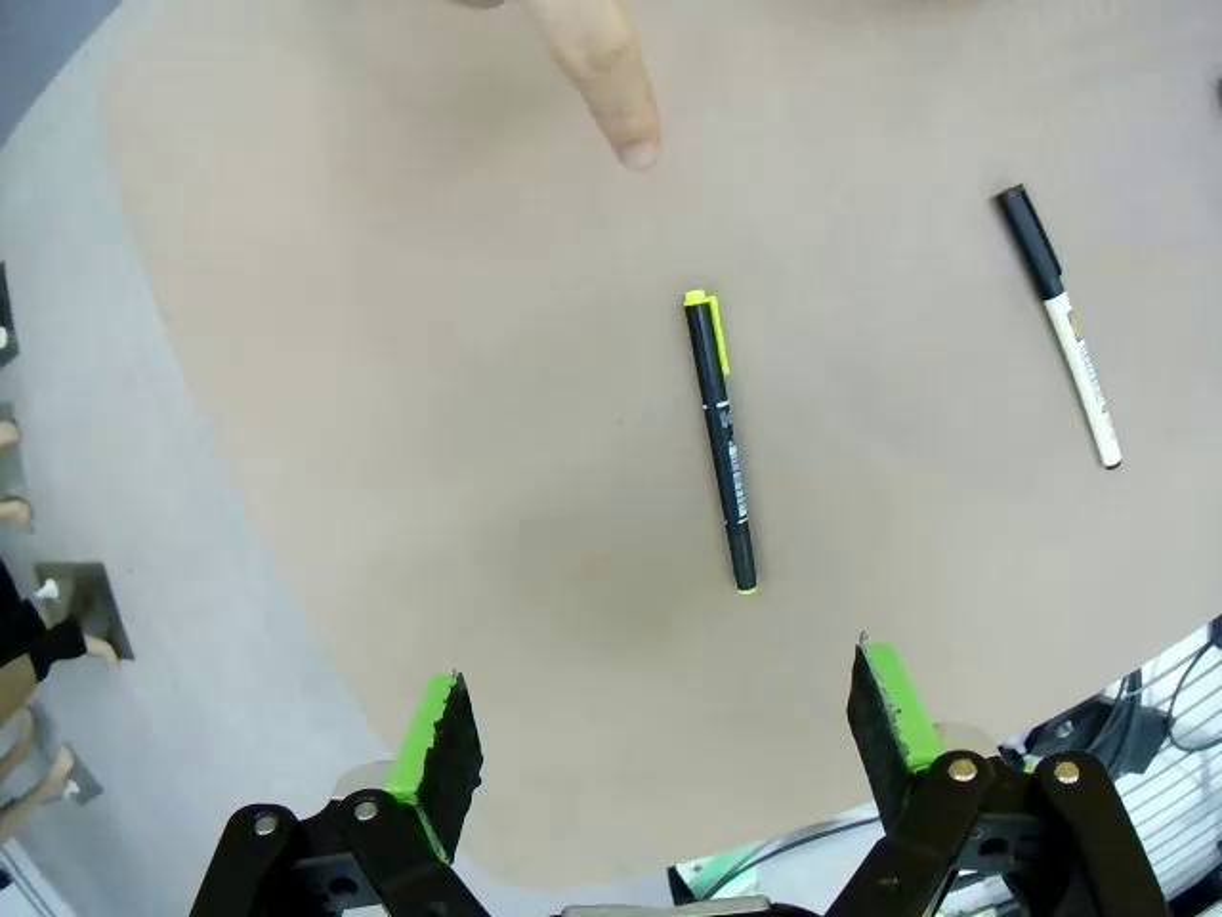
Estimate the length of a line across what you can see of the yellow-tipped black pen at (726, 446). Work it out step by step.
Actual size ≈ 13.2 cm
Edges: (697, 291), (753, 590)
Size in pixels = sqrt((753 - 697)^2 + (590 - 291)^2) = 304 px
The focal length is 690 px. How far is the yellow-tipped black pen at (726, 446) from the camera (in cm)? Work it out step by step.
Distance from the camera = focal length * actual size / size in pixels = 690 * 13.2 / 304 = 30.0 cm
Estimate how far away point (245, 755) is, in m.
1.50
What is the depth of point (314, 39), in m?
0.28
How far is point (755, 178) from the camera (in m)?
0.27
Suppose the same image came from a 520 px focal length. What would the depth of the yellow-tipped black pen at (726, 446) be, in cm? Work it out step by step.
Distance from the camera = focal length * actual size / size in pixels = 520 * 13.2 / 304 = 22.6 cm
